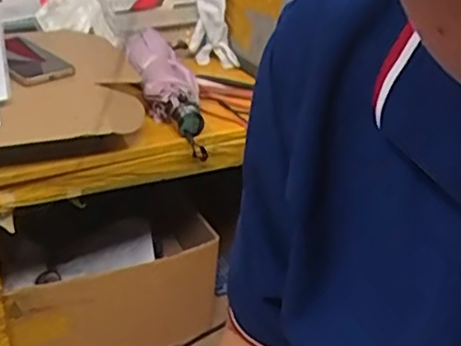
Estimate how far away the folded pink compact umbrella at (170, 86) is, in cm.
92.6
